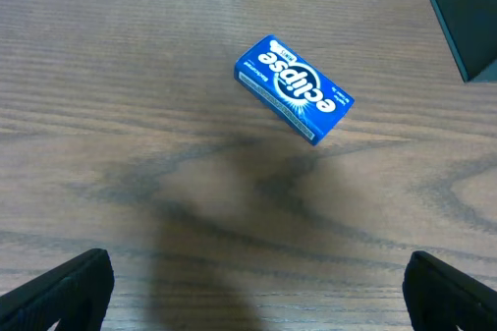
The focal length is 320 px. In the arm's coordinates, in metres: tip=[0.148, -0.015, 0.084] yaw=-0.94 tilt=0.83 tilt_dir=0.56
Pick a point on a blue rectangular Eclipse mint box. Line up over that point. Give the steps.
Blue rectangular Eclipse mint box: pixel (287, 83)
Where the gripper would land: (241, 273)
Gap right in the picture: about 0.027 m
Gap up in the picture: about 0.117 m
Picture right, in the arm's axes = (cos(yaw), sin(yaw)) = (cos(-0.94), sin(-0.94)) = (0.590, -0.808)
Picture up, in the arm's axes = (-sin(yaw), cos(yaw)) = (0.808, 0.590)
Move = gap right * picture right + gap up * picture up = 0.027 * (0.590, -0.808) + 0.117 * (0.808, 0.590) = (0.110, 0.047) m
Goal = tip + move = (0.148, -0.015) + (0.110, 0.047) = (0.258, 0.032) m
Distance to move = sqrt(0.110^2 + 0.047^2) = 0.120 m
Already lined up (within 0.02 m)? 0.120 >= 0.02, so no
